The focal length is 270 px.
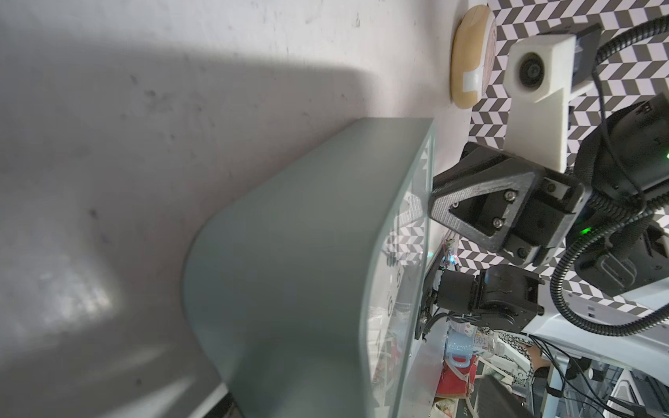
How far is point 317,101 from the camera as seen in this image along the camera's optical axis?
0.360 feet

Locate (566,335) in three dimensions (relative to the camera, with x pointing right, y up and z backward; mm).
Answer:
(281, -144, -301)

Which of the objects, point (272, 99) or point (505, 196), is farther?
point (505, 196)

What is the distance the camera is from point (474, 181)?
17.2 cm

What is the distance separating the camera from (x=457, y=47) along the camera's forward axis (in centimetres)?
31.5

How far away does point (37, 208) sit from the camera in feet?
0.16

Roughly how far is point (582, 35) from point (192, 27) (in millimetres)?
209

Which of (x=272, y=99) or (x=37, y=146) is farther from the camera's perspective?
(x=272, y=99)

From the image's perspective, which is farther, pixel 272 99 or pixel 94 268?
pixel 272 99

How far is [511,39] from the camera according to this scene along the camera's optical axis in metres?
0.55

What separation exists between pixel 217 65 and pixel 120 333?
0.07 metres

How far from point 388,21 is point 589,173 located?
199 mm

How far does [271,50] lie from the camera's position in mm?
86

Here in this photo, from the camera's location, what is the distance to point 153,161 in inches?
2.50

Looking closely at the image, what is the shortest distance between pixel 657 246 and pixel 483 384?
10.32 inches

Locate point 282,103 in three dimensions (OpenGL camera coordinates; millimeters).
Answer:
(-17, 33, -93)

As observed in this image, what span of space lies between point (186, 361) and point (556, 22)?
29.14 inches

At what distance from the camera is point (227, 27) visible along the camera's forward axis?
0.07m

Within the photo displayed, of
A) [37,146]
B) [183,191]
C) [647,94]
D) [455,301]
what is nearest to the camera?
[37,146]

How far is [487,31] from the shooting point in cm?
30.4

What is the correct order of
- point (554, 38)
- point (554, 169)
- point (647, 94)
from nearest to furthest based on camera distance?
point (554, 38)
point (554, 169)
point (647, 94)

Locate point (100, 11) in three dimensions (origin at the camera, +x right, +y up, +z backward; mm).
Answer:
(-42, 33, -52)

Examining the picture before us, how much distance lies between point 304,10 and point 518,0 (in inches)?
25.53
